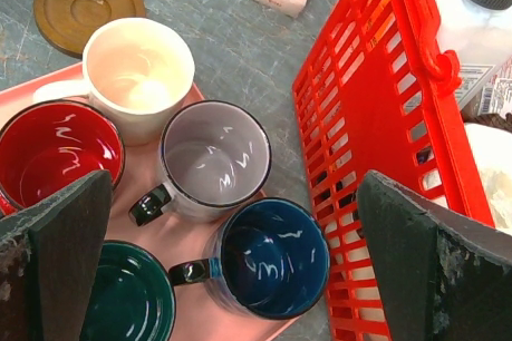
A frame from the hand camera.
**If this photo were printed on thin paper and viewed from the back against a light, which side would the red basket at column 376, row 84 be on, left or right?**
left

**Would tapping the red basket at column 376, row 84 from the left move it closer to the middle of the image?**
no

